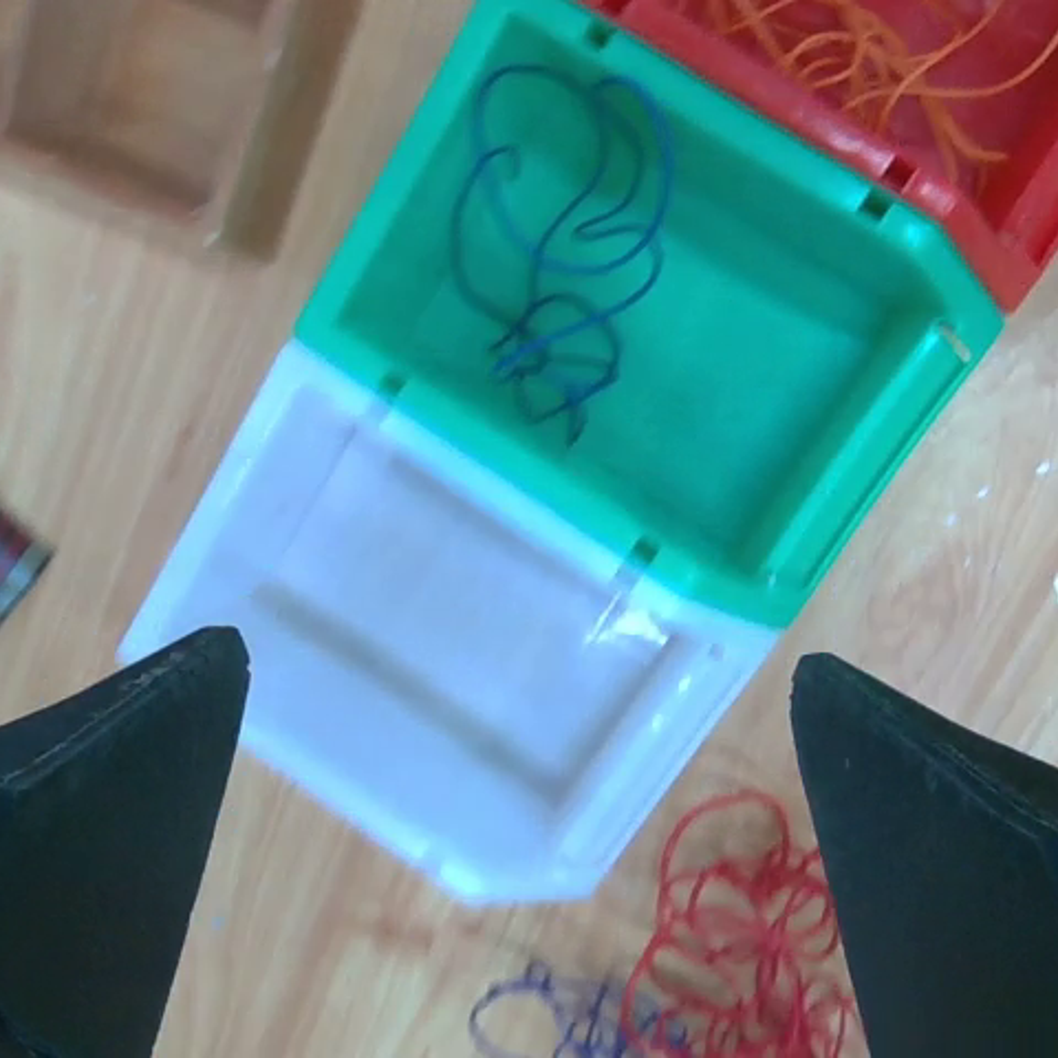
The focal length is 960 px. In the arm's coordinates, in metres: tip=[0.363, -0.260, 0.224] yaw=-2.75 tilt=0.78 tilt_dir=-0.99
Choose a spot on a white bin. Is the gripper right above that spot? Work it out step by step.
White bin: pixel (439, 640)
Where the gripper would land: (607, 555)
Gap right in the picture ≈ -0.073 m
Gap up in the picture ≈ -0.046 m
Picture right, in the arm's axes = (cos(yaw), sin(yaw)) = (cos(-2.75), sin(-2.75)) = (-0.924, -0.382)
Picture up, in the arm's axes = (-sin(yaw), cos(yaw)) = (0.382, -0.924)
Move = gap right * picture right + gap up * picture up = -0.073 * (-0.924, -0.382) + (-0.046) * (0.382, -0.924) = (0.050, 0.070) m
New position = tip + move = (0.363, -0.260) + (0.050, 0.070) = (0.413, -0.190) m
Distance to move = sqrt(0.050^2 + 0.070^2) = 0.086 m
Lined up (within 0.02 m)? 0.086 >= 0.02, so no
